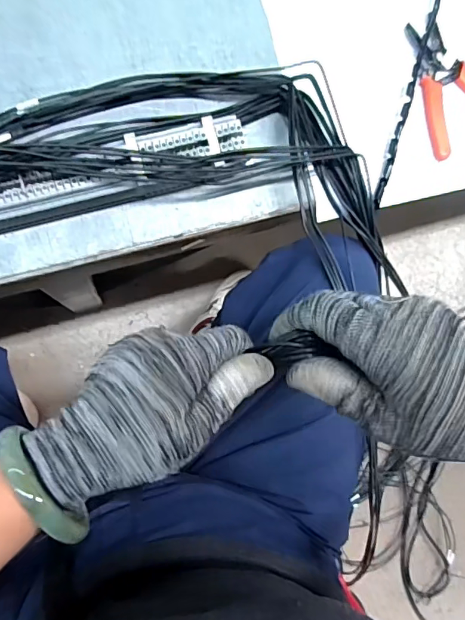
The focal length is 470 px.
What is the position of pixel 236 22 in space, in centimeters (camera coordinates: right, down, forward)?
(0.2, -29.3, 52.4)

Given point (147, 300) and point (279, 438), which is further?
point (147, 300)

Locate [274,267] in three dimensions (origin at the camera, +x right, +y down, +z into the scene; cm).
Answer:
(4.4, -4.3, 51.1)

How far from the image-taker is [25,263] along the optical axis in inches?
17.45

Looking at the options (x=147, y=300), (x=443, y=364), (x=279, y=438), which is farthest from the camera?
(x=147, y=300)

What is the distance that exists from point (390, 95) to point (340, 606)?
515 mm

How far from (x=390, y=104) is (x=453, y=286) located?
0.63 metres

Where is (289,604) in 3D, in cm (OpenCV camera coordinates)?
(2.8, 14.8, 21.9)

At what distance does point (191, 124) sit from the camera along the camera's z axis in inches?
17.61

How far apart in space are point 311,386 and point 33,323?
73.4 centimetres

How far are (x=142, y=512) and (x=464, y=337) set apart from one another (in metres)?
0.30

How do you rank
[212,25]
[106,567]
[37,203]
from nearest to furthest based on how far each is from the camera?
[106,567] → [37,203] → [212,25]

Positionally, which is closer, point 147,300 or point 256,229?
point 256,229

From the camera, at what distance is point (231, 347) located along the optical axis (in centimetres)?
25.4

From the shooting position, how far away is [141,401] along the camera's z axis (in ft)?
0.74

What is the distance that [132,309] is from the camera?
2.940 feet

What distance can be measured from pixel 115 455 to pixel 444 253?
1.02 metres

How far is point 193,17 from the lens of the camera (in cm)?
51.6

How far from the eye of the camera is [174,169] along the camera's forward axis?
0.44 m

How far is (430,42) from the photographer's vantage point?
0.57m

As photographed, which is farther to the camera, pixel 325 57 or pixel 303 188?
pixel 325 57

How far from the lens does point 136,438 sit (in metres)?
0.23

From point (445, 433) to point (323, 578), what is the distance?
0.25 meters
